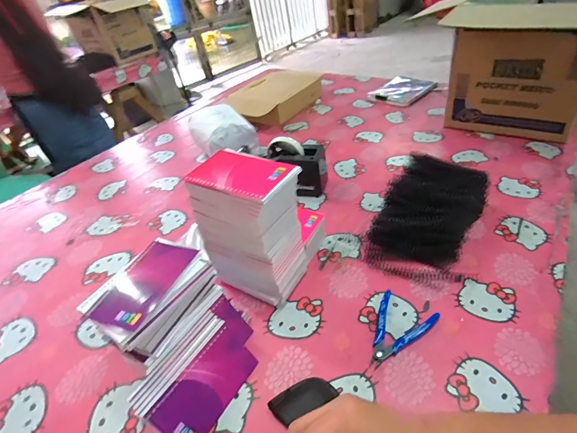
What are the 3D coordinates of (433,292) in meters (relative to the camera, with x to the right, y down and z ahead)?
(0.231, 0.121, 0.521)

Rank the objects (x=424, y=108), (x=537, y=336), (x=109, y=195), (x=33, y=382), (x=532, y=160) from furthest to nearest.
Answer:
(x=424, y=108) > (x=109, y=195) > (x=532, y=160) > (x=33, y=382) > (x=537, y=336)

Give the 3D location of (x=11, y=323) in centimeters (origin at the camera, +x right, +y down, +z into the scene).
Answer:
(-45.7, 17.8, 62.3)

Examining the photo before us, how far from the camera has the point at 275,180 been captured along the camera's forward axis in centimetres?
44.2

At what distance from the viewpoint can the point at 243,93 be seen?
1.157 m

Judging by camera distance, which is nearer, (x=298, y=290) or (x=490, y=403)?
(x=490, y=403)

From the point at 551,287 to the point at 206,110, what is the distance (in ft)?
2.886

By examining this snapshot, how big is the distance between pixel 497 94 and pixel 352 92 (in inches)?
22.67

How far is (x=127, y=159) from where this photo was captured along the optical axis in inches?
42.07

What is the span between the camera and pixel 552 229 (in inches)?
22.48

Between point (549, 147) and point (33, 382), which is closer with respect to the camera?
point (33, 382)

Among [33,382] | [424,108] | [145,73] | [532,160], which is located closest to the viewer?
[33,382]

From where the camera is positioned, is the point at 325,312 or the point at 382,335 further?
the point at 325,312

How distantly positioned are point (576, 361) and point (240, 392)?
135.0cm

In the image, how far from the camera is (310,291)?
56.2cm

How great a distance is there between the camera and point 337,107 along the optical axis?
114.1 cm

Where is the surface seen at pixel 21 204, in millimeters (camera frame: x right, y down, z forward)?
(-675, -32, 952)

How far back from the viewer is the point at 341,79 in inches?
54.73

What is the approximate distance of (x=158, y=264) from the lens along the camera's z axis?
484 mm

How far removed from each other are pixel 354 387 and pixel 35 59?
5.807 feet

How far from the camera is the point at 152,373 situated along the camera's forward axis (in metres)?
0.424

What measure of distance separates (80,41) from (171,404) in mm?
2268

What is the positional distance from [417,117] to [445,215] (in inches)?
21.32
